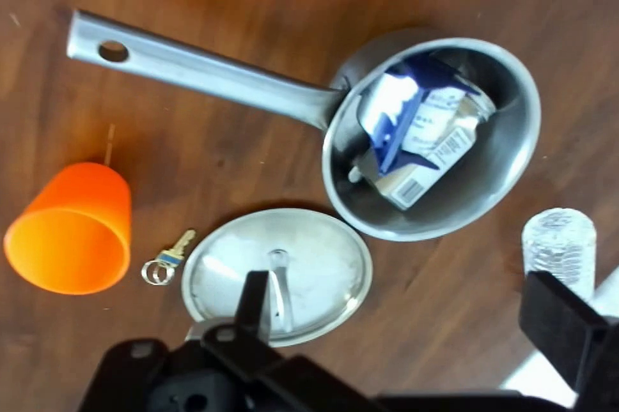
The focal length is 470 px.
Would a ruler show the orange cup as wider than 5.3 centimetres? Reply YES or NO.

YES

How far is the lid @ (x=296, y=243) away from the orange cup @ (x=68, y=234)? Roughly is fine. Say it as you would aloud.

Nineteen centimetres

